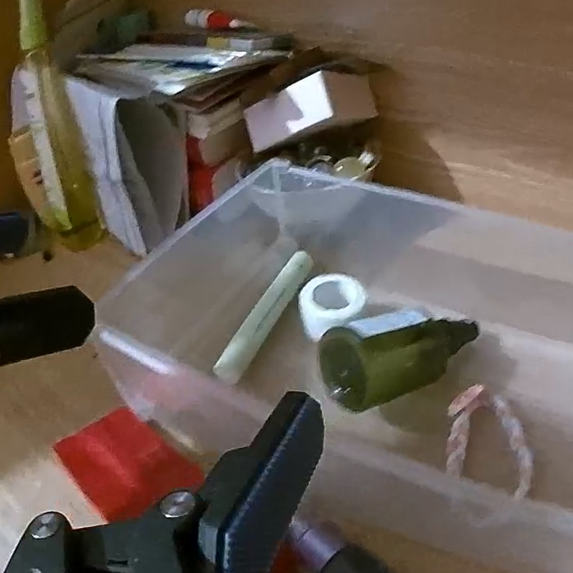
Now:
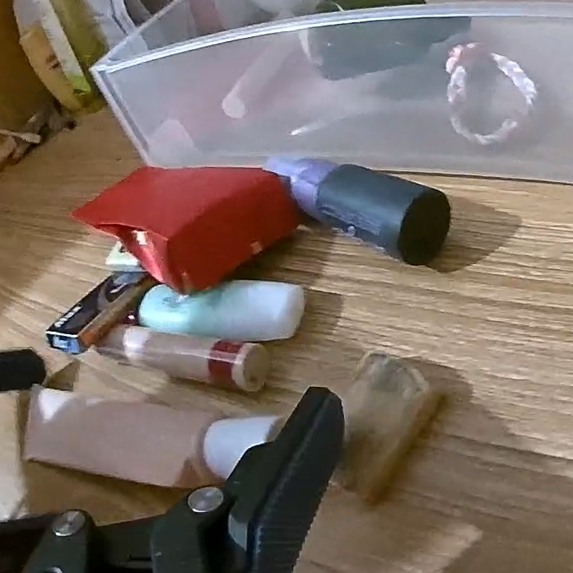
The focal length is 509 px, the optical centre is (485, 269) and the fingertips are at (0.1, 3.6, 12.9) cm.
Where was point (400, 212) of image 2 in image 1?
out of view
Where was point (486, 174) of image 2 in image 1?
[473, 557]
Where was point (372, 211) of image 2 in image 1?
out of view
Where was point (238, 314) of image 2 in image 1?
out of view
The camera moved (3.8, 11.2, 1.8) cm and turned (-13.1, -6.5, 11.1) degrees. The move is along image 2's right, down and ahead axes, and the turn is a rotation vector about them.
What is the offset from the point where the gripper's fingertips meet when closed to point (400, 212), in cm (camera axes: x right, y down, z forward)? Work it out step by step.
Match in image 1: out of view, so can't triangulate
Estimated depth ~ 15.7 cm
Right of the camera = (x - centre x) * depth / focal length = (400 - 485) * 15.7 / 509 = -2.6 cm
Down from the camera = (y - centre y) * depth / focal length = (212 - 269) * 15.7 / 509 = -1.8 cm
Offset = (right, down, depth) - fingertips = (-2.6, -1.8, 15.7) - (0.1, 3.6, 12.9) = (-2.7, -5.4, 2.8) cm
Is that point where the fingertips would close? no
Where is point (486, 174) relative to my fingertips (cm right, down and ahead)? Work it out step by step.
Match in image 1: (473, 557)
Lens distortion: too large to triangulate
Estimated depth ~ 19.8 cm
Right of the camera = (x - centre x) * depth / focal length = (486 - 485) * 19.8 / 509 = 0.0 cm
Down from the camera = (y - centre y) * depth / focal length = (174 - 269) * 19.8 / 509 = -3.7 cm
Offset = (right, down, depth) - fingertips = (0.0, -3.7, 19.8) - (0.1, 3.6, 12.9) = (-0.1, -7.3, 6.9) cm
Is that point where the fingertips would close? no
